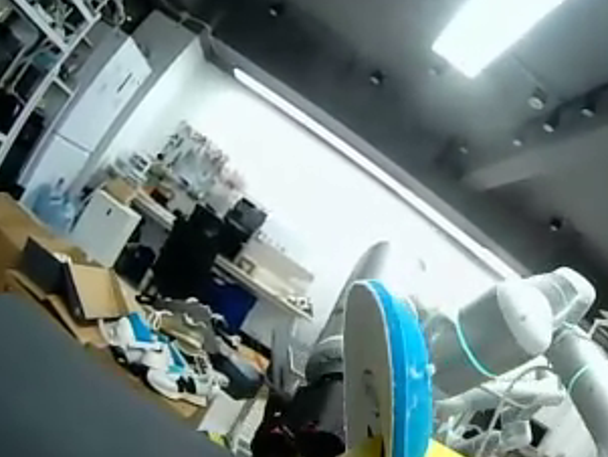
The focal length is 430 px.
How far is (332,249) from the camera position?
4.950 meters

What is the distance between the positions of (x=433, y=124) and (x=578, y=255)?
255.7cm

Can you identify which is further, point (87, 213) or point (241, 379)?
point (87, 213)

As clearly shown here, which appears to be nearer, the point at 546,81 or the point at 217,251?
the point at 546,81

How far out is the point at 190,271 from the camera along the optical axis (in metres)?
3.556

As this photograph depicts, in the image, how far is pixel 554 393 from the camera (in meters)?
1.197

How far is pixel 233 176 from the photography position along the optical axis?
505.9 cm

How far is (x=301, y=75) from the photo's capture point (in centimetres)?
472.1

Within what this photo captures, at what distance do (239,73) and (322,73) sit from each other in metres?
1.080

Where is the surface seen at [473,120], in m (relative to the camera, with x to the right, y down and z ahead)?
(1.689, -1.160, 4.069)

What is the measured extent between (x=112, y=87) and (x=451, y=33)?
11.134 ft

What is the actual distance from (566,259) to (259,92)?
4.418m

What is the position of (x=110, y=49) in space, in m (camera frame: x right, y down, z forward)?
(-1.934, -1.723, 3.556)

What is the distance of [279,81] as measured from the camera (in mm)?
4699

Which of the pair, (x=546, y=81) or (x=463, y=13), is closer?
(x=463, y=13)

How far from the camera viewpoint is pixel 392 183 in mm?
5042

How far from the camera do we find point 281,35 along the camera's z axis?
186.83 inches

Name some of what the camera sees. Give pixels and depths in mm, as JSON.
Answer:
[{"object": "insole", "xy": [411, 383], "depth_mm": 101}]
